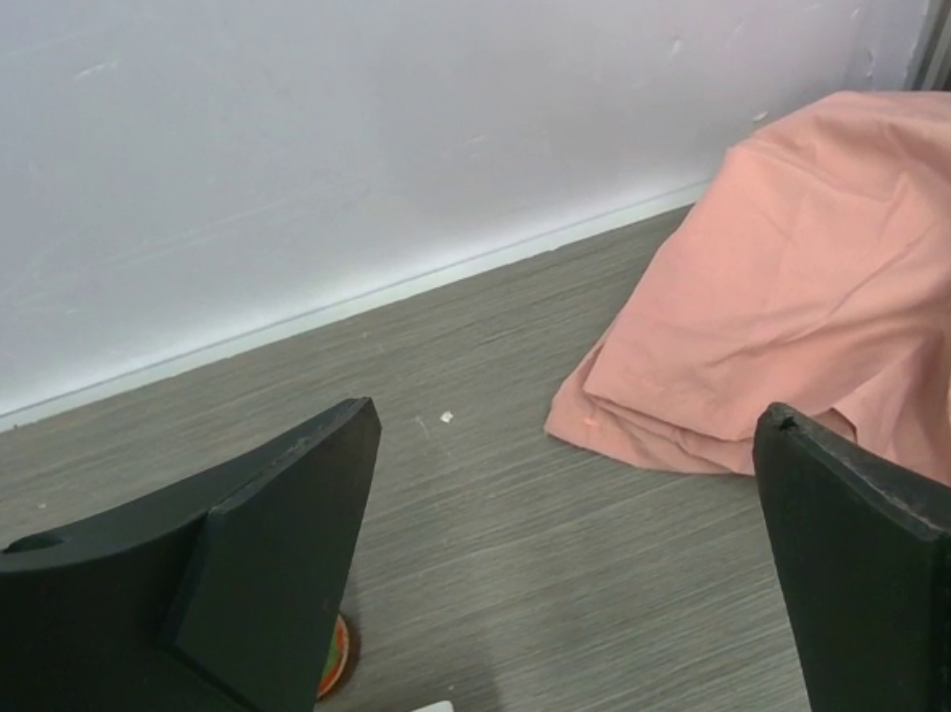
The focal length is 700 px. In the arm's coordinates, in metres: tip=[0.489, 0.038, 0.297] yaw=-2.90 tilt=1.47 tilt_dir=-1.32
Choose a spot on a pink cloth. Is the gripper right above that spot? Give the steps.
Pink cloth: at (911, 263)
Spot straight below the gripper: (644, 648)
Error right in the picture ≈ 0.165 m
Error up in the picture ≈ 0.176 m
Picture right, in the arm's axes = (cos(yaw), sin(yaw)) = (cos(-2.90), sin(-2.90)) = (-0.971, -0.239)
Picture up, in the arm's axes = (-sin(yaw), cos(yaw)) = (0.239, -0.971)
Move = error right × picture right + error up × picture up = 0.165 × (-0.971, -0.239) + 0.176 × (0.239, -0.971) = (-0.118, -0.210) m
Goal = tip + move = (0.489, 0.038) + (-0.118, -0.210) = (0.371, -0.172) m
Length of the move = √((-0.118)² + (-0.210)²) = 0.241 m
Lined up (within 0.02 m)? 0.241 ≥ 0.02, so no
